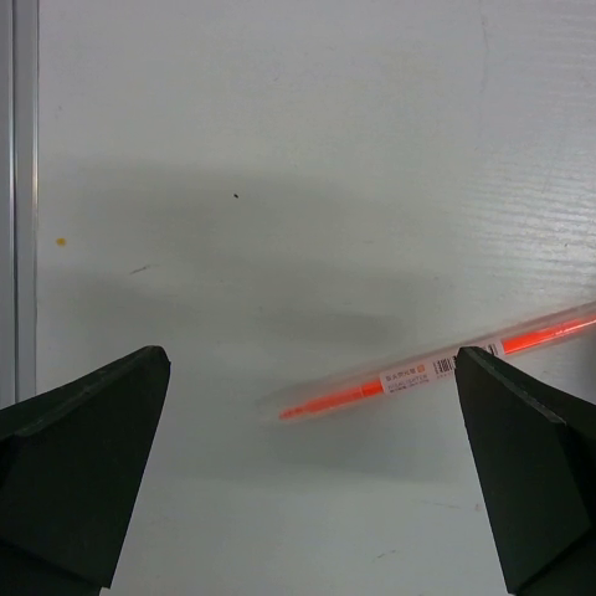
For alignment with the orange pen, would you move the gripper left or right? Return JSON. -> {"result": "right"}
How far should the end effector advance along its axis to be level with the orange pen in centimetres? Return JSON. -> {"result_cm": 2.0}
